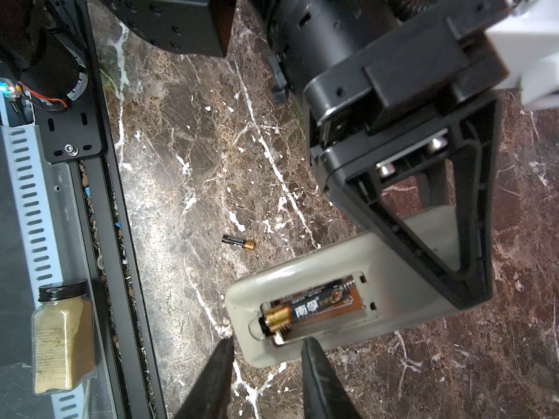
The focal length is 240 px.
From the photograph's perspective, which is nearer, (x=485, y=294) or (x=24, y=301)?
(x=485, y=294)

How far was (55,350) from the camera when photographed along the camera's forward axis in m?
0.23

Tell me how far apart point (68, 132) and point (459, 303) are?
1.351 ft

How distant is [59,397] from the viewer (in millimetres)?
267

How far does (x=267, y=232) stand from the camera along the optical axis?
0.32m

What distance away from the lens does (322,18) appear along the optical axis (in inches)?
4.14

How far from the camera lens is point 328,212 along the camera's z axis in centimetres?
33.9

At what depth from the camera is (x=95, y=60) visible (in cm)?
30.7

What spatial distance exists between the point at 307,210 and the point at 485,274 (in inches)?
9.29

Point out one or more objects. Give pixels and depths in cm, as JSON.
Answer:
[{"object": "spice jar", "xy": [63, 344], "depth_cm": 23.5}, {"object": "remote control", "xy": [384, 272], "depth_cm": 11.8}]

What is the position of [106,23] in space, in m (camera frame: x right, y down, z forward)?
(-0.235, -0.236, 0.313)

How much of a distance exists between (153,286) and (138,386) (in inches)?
4.74

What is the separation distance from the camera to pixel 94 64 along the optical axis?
0.31m

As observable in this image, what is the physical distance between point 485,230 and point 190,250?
0.29 m

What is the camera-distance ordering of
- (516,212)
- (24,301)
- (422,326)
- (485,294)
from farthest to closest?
(516,212) > (422,326) > (24,301) > (485,294)

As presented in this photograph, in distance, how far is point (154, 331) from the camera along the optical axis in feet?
0.96

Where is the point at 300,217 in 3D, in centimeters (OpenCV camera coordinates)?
(2.8, 1.2, 33.3)

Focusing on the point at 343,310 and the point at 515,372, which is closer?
the point at 343,310
